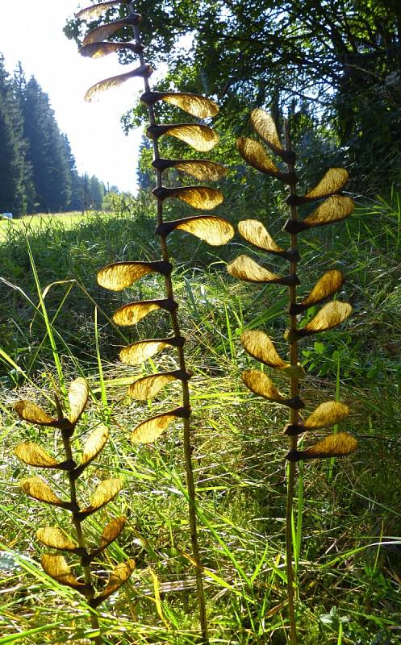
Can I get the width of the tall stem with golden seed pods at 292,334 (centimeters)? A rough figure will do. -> About 5 cm.
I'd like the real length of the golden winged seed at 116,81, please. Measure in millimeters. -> I make the golden winged seed at 116,81 about 35 mm.
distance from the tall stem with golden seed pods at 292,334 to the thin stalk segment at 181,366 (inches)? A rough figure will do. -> roughly 3 in
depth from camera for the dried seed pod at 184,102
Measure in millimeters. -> Around 389 mm.
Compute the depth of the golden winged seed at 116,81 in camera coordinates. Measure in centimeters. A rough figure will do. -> Estimated at 39 cm.
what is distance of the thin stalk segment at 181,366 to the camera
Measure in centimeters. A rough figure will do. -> About 40 cm from the camera.
